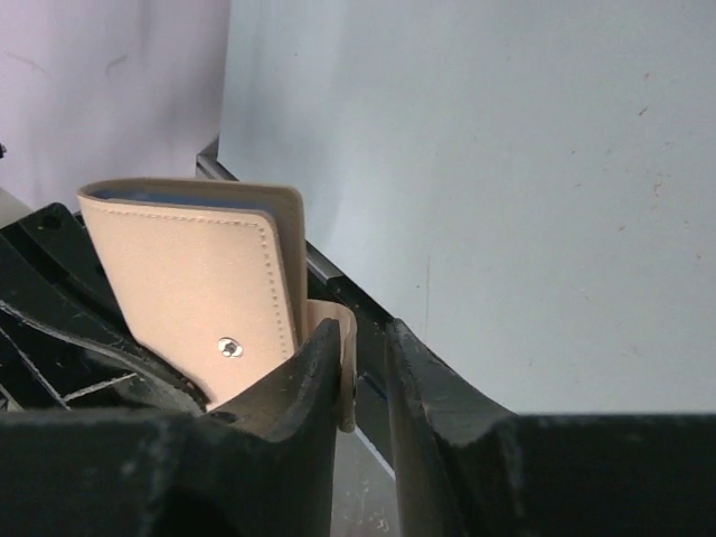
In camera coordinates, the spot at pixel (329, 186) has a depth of 48.2 cm.
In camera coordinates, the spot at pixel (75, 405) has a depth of 21.6 cm.
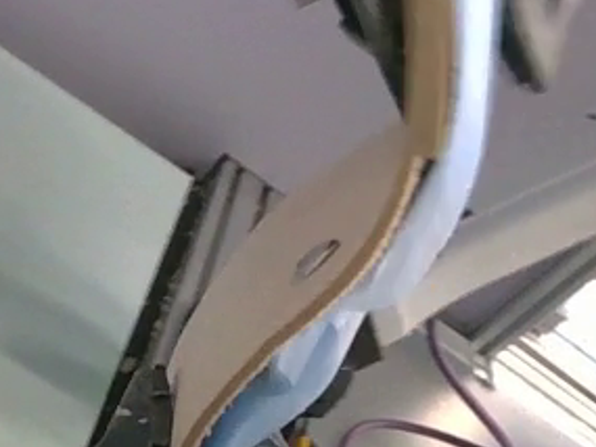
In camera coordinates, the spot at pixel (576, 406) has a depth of 90.5 cm.
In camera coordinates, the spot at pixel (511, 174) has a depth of 47.7 cm.
